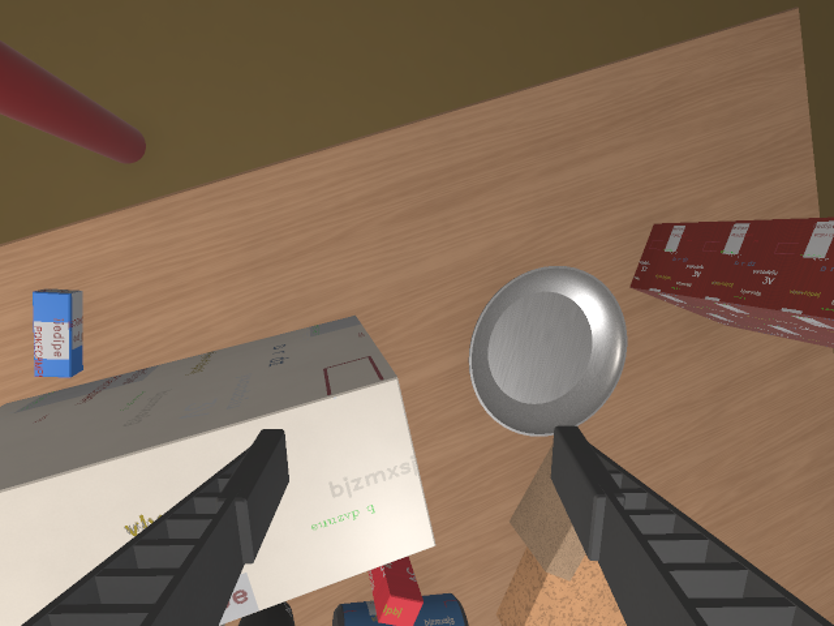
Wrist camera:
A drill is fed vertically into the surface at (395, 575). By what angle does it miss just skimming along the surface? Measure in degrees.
0
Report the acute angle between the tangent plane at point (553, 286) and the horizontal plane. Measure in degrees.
24
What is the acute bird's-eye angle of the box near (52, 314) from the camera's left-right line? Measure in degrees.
84
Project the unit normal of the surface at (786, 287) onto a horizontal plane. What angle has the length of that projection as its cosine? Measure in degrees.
0
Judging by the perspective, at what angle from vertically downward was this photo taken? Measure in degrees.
17
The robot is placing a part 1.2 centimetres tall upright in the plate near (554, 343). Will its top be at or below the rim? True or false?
true
